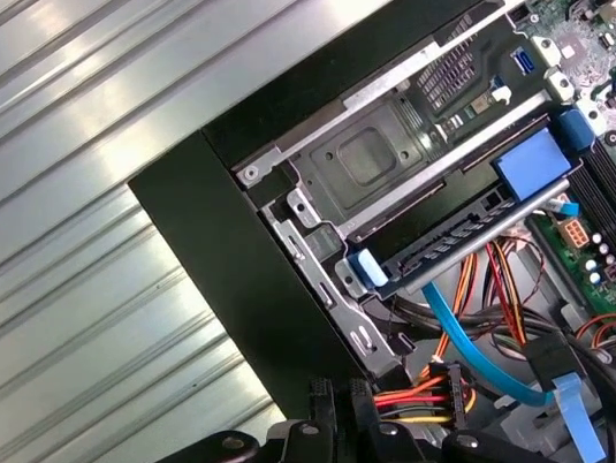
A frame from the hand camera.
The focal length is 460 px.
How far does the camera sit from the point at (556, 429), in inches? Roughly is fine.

It's roughly 11 inches from the lens.

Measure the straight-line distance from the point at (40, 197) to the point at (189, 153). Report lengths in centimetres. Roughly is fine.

approx 24 centimetres

